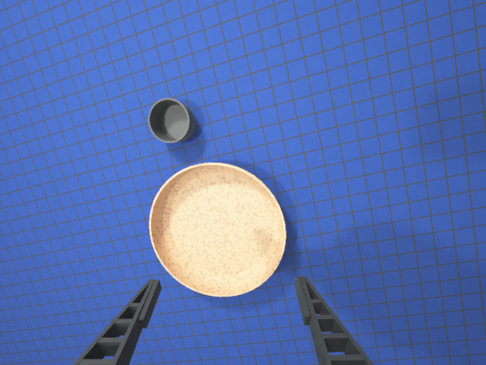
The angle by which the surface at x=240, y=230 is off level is 0 degrees.
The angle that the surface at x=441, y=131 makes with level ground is 0 degrees.
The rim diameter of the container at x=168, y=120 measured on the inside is 3 centimetres.
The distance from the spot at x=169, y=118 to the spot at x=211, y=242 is 11 centimetres.
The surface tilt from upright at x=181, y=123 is 90 degrees.
